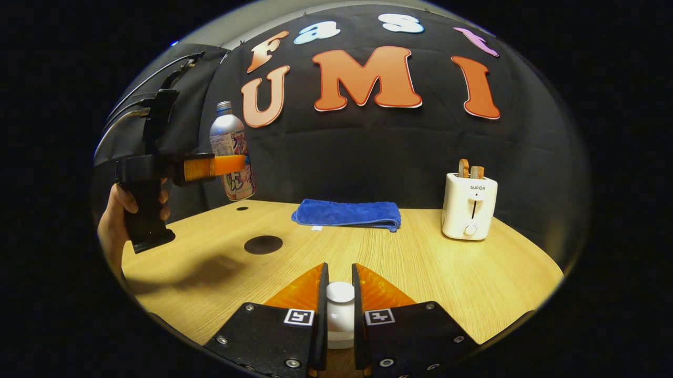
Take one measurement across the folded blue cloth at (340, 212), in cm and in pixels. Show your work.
True size ~ 33.5 cm
Opposite edges: (296, 209), (401, 217)
Size in pixels = sqrt((401 - 296)**2 + (217 - 209)**2) = 105 px
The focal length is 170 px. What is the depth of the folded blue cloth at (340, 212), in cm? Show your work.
Depth = focal length * true size / size in pixels = 170 * 33.5 / 105 = 54.2 cm
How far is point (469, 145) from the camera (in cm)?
39.3
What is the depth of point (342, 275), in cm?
25.4
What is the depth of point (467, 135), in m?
0.384
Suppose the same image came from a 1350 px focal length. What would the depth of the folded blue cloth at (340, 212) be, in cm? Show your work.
Depth = focal length * true size / size in pixels = 1350 * 33.5 / 105 = 430.7 cm
